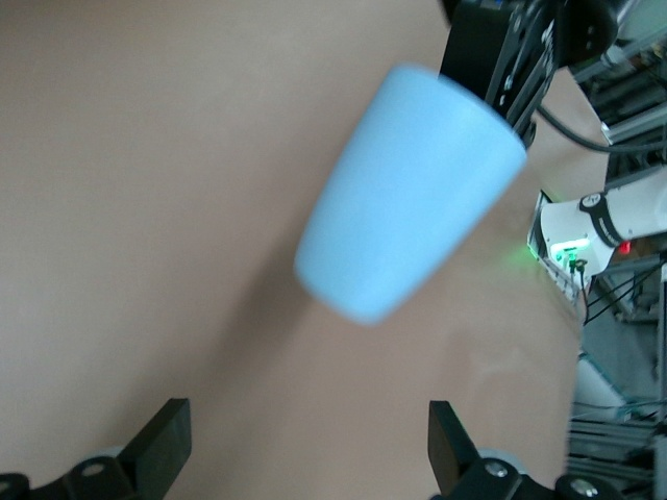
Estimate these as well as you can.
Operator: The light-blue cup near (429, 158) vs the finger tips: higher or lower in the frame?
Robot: higher
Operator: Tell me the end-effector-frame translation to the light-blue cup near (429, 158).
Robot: 67 millimeters right, then 113 millimeters up, then 90 millimeters forward
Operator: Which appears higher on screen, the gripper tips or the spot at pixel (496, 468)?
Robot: the gripper tips
